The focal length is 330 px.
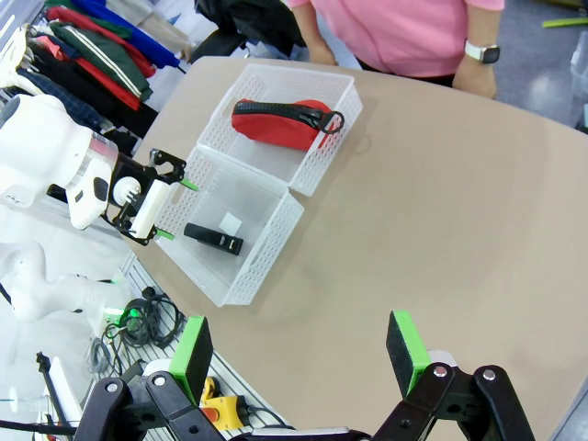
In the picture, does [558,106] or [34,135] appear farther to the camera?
[558,106]

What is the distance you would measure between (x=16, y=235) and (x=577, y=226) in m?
2.26

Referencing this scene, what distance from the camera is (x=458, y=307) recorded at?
1.273 ft

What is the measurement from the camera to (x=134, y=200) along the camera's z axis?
0.39m

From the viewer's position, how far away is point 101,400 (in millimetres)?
78

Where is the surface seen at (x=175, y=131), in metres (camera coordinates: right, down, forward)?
(-0.334, -0.268, 0.877)

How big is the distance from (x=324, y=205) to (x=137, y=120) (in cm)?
176.4

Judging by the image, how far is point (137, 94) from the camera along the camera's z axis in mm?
1664

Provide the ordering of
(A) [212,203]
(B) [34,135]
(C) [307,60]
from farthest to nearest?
(C) [307,60], (A) [212,203], (B) [34,135]

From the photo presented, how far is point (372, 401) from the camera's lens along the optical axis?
405 mm

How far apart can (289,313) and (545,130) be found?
1.605 ft

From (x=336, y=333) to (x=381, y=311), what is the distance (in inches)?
2.91

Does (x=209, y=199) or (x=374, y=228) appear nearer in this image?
(x=374, y=228)

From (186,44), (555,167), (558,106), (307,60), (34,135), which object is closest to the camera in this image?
(34,135)

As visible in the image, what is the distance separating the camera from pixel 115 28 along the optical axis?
56.40 inches

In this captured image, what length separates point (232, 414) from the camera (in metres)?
0.60

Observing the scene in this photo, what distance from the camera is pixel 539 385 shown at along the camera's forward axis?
0.30 meters

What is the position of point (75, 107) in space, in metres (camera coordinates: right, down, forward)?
(-1.197, -0.657, 1.472)

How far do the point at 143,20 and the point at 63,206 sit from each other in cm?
187.0

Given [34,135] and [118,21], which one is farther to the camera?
[118,21]

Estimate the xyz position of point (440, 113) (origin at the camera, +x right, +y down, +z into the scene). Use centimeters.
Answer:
(23.6, -18.3, 48.3)

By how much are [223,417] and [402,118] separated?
0.66 meters

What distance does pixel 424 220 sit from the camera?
1.475ft
